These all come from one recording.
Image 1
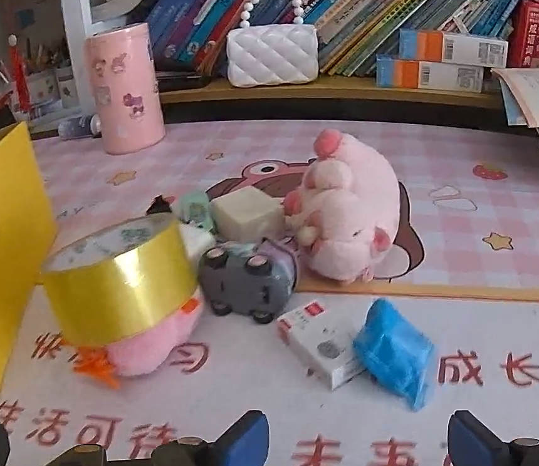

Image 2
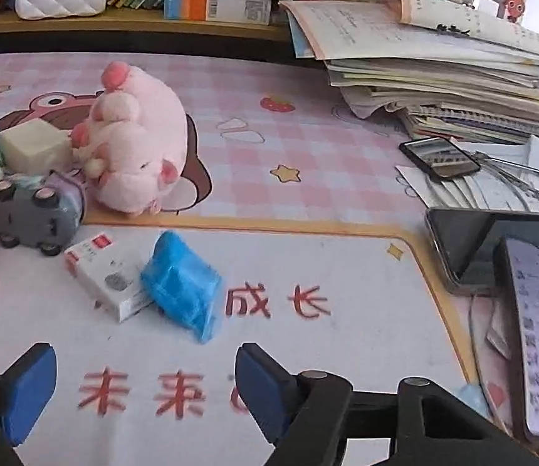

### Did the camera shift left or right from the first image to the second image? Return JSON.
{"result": "right"}

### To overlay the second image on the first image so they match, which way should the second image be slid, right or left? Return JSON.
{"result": "right"}

